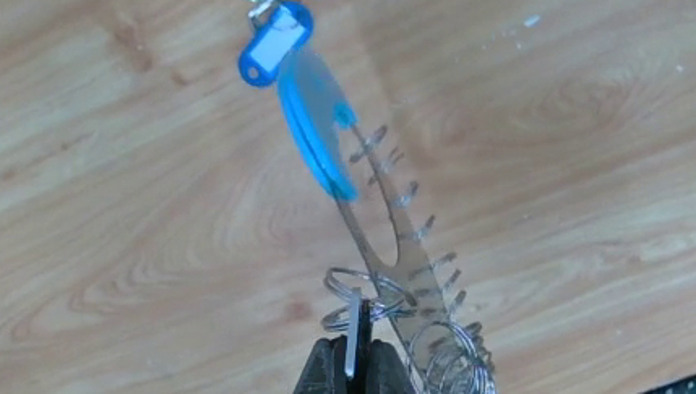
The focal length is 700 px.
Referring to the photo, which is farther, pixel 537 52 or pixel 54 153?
pixel 54 153

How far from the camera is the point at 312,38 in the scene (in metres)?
0.376

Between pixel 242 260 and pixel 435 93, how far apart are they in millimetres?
140

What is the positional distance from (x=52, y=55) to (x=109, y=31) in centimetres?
3.5

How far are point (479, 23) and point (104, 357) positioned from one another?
283mm

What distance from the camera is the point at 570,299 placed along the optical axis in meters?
0.379

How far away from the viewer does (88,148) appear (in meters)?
0.395

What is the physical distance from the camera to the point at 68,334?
16.15 inches

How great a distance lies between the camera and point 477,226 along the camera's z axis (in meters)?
0.379

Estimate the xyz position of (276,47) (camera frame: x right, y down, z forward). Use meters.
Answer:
(-0.037, -0.076, 0.373)

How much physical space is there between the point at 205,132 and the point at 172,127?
1.8cm

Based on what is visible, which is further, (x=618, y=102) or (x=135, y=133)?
(x=135, y=133)

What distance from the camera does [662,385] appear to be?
0.380m

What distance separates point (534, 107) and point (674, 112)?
2.81 inches

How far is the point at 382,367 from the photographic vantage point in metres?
0.121

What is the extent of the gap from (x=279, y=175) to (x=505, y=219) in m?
0.124

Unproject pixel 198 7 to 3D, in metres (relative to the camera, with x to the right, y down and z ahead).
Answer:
(-0.078, -0.098, 0.380)

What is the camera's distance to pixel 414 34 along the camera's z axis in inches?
14.58

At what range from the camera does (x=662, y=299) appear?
0.374 meters

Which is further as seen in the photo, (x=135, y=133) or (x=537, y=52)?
(x=135, y=133)

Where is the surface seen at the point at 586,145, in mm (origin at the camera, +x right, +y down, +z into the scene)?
(125, -27, 368)
